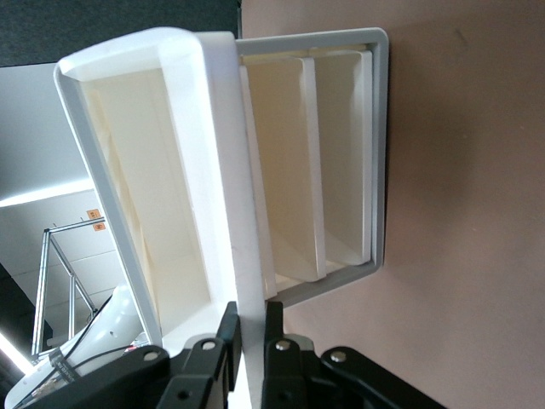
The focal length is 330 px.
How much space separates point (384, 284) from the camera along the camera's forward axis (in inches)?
17.16

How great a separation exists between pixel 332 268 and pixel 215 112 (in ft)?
1.08

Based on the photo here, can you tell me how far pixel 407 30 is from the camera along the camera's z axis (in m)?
0.30

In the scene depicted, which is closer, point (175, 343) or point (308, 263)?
point (175, 343)

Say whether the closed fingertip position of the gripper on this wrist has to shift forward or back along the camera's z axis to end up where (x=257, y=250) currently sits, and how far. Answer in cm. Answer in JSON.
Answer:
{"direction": "back", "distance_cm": 2.1}

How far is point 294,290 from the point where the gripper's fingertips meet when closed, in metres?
0.24

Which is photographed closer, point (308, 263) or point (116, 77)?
point (116, 77)

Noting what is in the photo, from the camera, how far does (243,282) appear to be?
0.465 ft

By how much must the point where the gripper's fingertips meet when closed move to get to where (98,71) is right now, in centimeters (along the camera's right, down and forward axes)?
(-9.3, -14.2, 2.6)

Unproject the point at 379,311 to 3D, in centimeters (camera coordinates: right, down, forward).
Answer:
(14.7, 14.5, 46.3)

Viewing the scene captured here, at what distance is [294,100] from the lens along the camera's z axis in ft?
1.07

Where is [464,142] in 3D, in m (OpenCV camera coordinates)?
(0.161, -0.056, 0.278)

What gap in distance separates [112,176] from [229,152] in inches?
6.97

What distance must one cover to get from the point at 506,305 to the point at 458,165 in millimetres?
126

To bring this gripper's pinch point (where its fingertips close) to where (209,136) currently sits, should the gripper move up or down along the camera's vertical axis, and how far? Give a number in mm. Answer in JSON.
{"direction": "up", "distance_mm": 90}

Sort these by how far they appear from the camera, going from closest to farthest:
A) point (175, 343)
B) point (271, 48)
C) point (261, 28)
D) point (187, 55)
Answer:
point (187, 55) → point (271, 48) → point (175, 343) → point (261, 28)

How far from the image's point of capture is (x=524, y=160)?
0.780 feet

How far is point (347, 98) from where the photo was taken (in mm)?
351

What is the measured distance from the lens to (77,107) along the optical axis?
23.5 centimetres

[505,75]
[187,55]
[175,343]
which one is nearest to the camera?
[187,55]

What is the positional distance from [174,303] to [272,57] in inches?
10.25

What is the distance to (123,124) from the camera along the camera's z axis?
10.45 inches

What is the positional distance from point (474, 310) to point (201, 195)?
0.903 feet

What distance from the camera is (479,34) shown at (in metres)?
0.25

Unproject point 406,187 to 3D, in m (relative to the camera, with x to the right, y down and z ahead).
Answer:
(0.141, -0.022, 0.354)

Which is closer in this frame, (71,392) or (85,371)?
(71,392)

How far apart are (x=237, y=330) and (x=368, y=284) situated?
1.212ft
